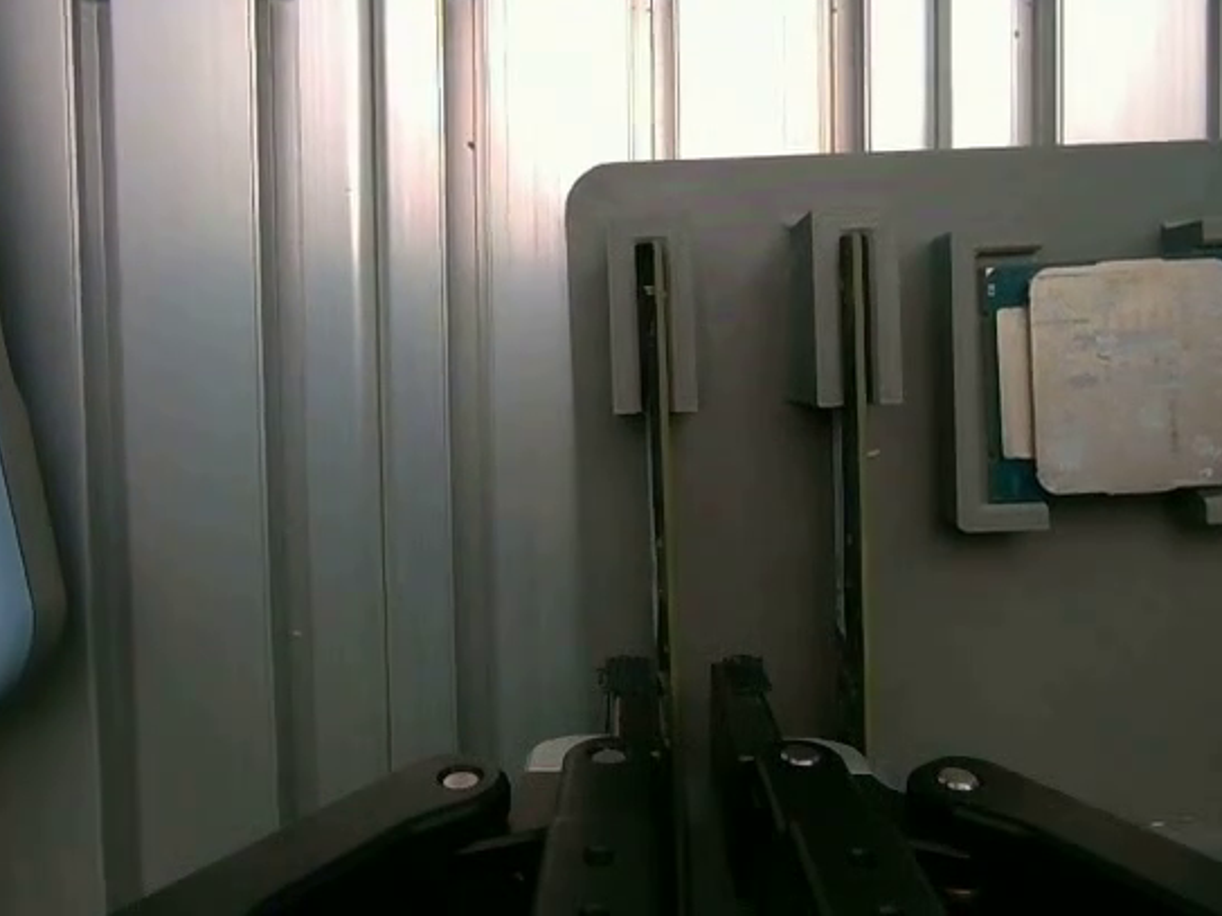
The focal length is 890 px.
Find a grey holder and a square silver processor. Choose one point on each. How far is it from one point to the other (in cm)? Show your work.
Grey holder: at (764, 579), depth: about 18.0 cm
Square silver processor: at (1130, 376), depth: about 16.3 cm
Difference across the image: about 7.7 cm
Depth difference = 18.0 - 16.3 = 1.7 cm
Straight-line distance = sqrt(difference across the image^2 + depth difference^2) = sqrt(7.7^2 + 1.7^2) = 7.9 cm
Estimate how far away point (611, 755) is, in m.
0.107
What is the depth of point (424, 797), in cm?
9.3
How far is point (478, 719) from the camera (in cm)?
19.1
